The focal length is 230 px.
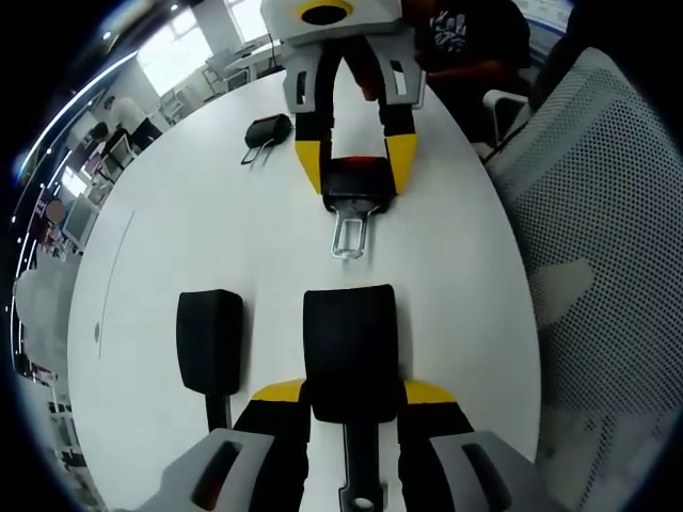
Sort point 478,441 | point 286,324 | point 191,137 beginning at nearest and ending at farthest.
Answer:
point 478,441, point 286,324, point 191,137

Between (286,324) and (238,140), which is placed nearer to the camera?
(286,324)

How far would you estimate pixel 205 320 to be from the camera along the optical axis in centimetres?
12.1

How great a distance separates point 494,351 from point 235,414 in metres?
0.182

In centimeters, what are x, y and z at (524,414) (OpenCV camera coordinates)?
(11.3, 9.4, 9.6)

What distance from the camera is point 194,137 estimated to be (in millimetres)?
311

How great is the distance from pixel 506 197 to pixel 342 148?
16.6 centimetres

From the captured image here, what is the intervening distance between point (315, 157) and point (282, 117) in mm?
134

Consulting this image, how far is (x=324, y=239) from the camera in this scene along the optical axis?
0.163 meters

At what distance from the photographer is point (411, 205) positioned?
0.538ft

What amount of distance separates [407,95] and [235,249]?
7.01 inches

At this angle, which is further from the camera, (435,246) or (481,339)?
(435,246)

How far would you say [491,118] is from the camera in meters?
0.461

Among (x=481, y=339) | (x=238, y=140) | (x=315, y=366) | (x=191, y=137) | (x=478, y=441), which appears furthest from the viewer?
(x=191, y=137)

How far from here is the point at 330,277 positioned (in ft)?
0.498

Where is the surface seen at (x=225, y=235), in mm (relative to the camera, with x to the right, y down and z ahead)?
(-117, -34, 183)

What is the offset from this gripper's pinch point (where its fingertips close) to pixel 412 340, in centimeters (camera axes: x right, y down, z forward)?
(3.2, -1.7, 1.3)

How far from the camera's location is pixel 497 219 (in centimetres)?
14.9

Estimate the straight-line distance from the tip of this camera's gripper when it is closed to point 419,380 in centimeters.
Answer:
3.6

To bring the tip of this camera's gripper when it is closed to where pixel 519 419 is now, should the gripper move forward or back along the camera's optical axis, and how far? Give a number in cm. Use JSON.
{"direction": "back", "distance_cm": 2.0}

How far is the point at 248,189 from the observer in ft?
0.660

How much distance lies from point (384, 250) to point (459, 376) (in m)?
0.096

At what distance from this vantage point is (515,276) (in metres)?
0.131

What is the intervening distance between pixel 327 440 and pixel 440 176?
0.215 metres

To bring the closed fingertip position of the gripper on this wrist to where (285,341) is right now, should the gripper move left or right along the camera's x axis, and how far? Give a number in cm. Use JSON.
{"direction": "left", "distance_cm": 4.8}

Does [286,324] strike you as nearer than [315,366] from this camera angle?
No

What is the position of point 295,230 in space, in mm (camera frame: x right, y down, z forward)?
(-46, -32, 171)
